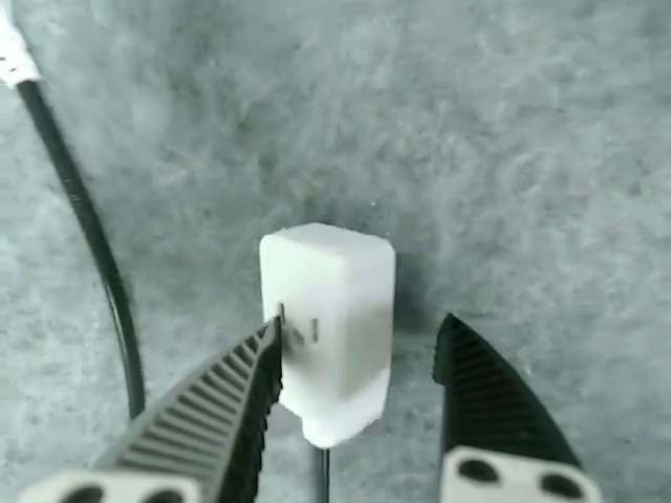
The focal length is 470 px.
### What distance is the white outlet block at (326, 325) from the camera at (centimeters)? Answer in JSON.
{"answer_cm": 10.6}

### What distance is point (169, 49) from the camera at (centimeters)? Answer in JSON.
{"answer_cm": 12.1}

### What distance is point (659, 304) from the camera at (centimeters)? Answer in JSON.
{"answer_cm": 11.7}

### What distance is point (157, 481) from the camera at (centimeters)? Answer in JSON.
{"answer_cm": 7.2}

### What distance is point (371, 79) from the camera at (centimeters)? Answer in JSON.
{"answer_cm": 11.5}

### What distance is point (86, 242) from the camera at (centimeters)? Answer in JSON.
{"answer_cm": 14.0}

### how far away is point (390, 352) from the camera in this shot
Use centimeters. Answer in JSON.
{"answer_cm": 12.9}

